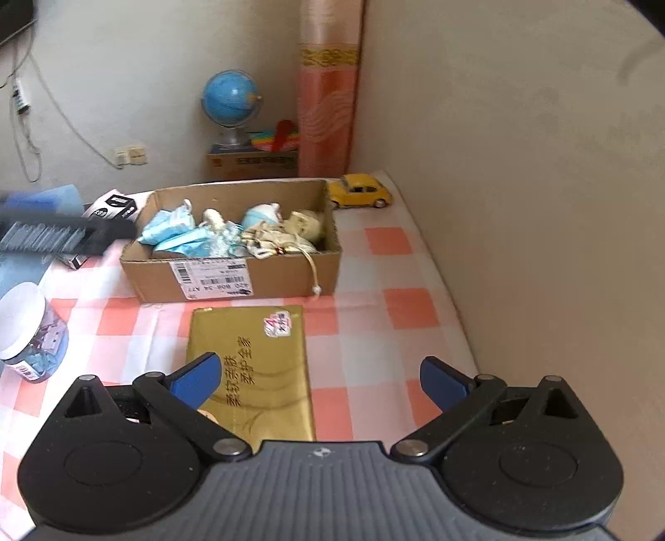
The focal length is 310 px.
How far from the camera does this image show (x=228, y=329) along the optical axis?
0.753 ft

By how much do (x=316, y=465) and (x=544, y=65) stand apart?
0.946 feet

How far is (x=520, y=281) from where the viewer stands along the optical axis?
229mm

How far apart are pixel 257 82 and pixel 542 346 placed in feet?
3.994

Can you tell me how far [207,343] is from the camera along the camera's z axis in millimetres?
220

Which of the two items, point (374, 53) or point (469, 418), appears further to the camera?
point (374, 53)

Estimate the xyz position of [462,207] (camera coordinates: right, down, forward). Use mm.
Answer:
(156, -87, 316)

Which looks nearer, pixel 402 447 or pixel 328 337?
pixel 402 447

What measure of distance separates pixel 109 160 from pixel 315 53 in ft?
3.542

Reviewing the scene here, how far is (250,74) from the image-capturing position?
95.9 centimetres

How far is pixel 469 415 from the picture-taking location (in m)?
0.070

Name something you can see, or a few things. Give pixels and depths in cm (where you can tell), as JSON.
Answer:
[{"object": "yellow toy car", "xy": [360, 192], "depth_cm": 43.7}, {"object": "gold tissue pack", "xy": [249, 366], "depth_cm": 21.0}, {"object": "light blue plush", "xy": [258, 217]}, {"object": "cardboard box", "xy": [233, 275], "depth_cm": 29.1}, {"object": "globe", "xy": [231, 98], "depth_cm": 85.5}, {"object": "white lid", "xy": [29, 333]}]

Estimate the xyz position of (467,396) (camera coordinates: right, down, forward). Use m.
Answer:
(0.043, 0.033, 0.080)

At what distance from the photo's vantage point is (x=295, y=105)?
1.078 meters

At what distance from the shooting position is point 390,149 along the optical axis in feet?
1.739

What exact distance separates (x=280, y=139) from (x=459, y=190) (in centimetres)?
86.9

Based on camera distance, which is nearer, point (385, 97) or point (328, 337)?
point (328, 337)

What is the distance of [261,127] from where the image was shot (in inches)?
44.24
